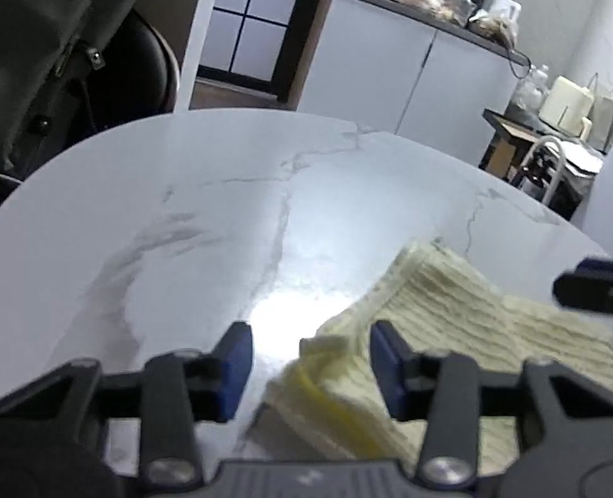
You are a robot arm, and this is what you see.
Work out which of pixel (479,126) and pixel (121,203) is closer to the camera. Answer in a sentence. Pixel (121,203) is closest.
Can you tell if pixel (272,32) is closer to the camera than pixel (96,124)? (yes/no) No
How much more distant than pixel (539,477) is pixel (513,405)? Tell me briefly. Around 1.4 inches deeper.
